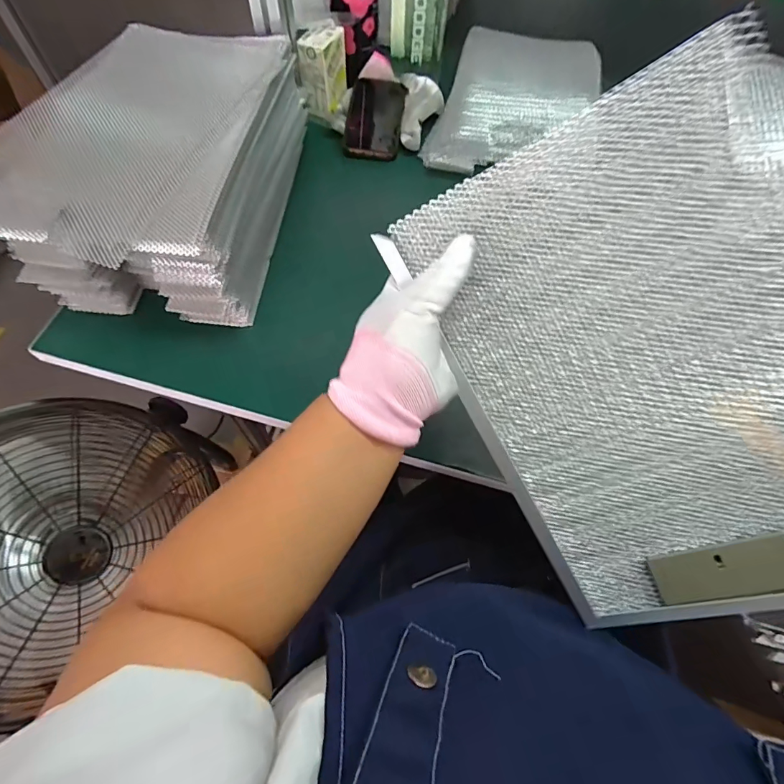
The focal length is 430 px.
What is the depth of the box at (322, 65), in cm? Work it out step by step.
Endpoints: (319, 25), (327, 118)
Physical size ≈ 13.7 cm
Apparent size = √((327 − 319)² + (118 − 25)²) = 93 px
Depth = focal length × physical size ÷ apparent size = 430 × 13.7 ÷ 93 = 63.3 cm
